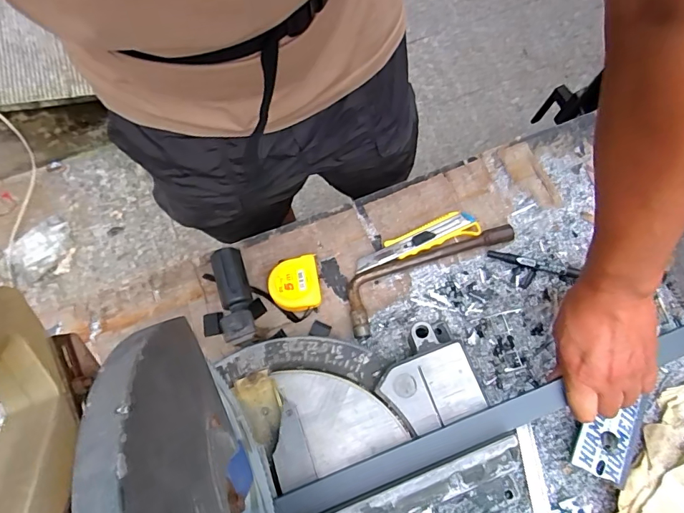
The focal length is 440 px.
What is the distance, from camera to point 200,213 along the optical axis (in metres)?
0.758

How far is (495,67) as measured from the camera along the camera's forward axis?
4.997ft

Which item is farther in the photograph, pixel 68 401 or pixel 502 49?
pixel 502 49

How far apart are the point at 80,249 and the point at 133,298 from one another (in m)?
1.013

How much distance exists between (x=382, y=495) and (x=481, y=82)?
1452 millimetres

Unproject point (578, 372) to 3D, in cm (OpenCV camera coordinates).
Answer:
(23.8, 11.7, 42.2)

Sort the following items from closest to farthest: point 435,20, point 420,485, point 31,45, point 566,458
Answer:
1. point 420,485
2. point 566,458
3. point 31,45
4. point 435,20

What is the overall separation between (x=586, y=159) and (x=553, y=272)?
18.9 cm

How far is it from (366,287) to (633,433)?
0.376m

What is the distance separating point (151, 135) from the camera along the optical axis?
58.4 cm

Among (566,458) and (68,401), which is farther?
(566,458)

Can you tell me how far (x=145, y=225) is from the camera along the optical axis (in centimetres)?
147.0

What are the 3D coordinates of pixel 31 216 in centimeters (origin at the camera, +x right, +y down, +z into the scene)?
(-101.4, -13.1, 156.1)

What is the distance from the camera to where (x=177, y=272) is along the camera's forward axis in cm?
64.3

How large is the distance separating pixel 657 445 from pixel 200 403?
547mm

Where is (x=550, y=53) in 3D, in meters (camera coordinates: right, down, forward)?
(0.751, -0.731, 1.517)

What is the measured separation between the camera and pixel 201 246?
1.407 metres

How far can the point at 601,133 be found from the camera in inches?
12.94

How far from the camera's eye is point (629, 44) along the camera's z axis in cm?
26.9

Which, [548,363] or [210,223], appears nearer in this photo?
[548,363]

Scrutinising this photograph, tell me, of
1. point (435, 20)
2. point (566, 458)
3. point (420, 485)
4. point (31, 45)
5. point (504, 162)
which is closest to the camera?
point (420, 485)

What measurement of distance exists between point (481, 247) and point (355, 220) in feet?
0.606

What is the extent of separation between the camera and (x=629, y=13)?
0.846ft
